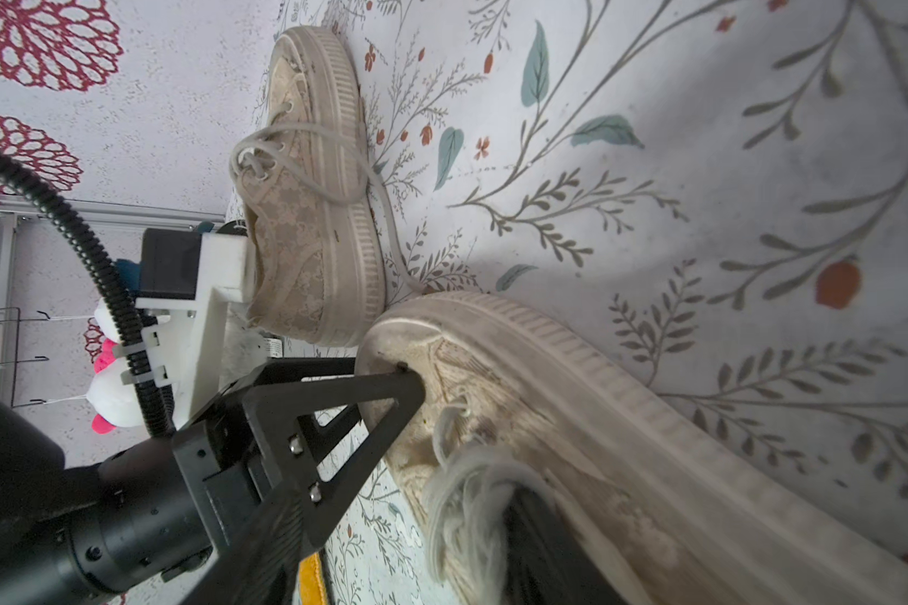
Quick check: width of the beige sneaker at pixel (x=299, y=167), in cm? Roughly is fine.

about 9 cm

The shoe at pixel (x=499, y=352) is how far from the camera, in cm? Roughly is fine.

about 13 cm

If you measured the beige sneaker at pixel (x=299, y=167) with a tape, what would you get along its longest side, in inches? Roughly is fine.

about 9 in

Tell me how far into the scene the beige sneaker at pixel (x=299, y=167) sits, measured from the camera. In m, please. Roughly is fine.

about 0.25 m

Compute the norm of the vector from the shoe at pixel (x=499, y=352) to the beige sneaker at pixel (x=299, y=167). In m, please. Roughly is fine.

about 0.19 m

